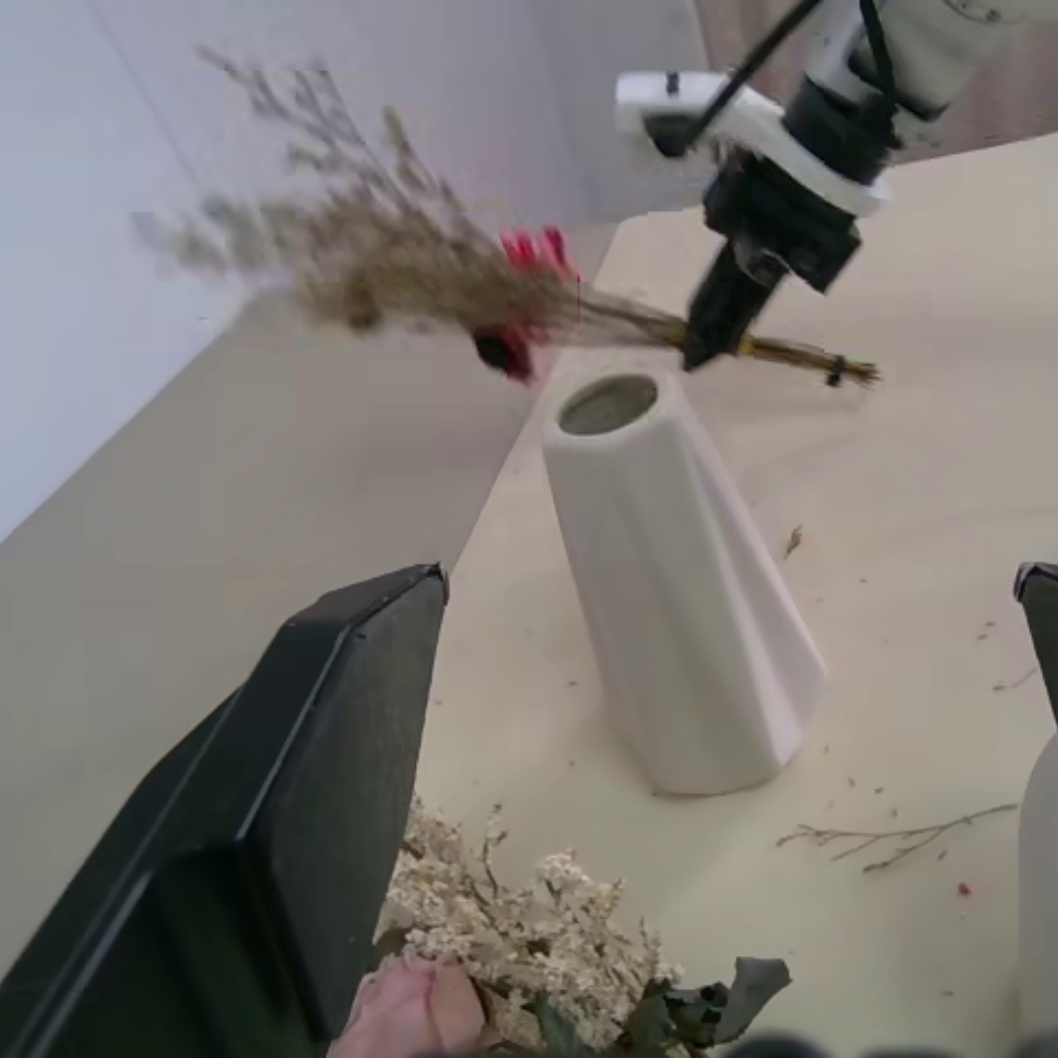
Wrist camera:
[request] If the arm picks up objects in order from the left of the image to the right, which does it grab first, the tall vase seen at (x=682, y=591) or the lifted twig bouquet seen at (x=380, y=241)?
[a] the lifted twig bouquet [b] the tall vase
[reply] a
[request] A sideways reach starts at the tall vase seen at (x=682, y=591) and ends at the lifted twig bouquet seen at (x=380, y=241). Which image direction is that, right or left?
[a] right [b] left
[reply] b
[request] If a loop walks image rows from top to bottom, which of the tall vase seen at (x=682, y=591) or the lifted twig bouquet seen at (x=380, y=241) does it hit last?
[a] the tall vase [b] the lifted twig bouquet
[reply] a
